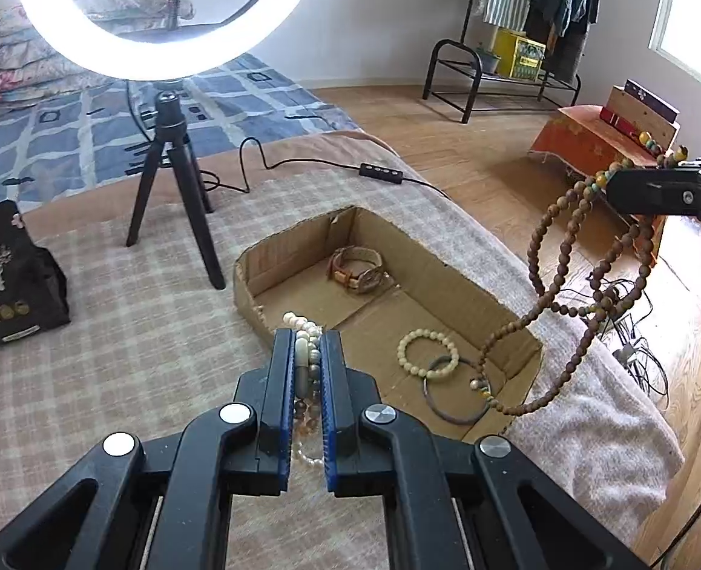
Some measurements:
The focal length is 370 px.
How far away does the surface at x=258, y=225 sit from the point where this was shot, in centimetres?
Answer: Somewhere near 45.1cm.
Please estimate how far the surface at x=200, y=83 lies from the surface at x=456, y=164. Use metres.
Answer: Best guess: 1.002m.
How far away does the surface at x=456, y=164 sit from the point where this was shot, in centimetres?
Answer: 139.2cm, roughly.
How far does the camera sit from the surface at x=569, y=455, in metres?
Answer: That's 0.303m.
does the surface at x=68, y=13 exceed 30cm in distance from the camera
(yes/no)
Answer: No
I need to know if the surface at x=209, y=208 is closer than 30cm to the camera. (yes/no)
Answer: No
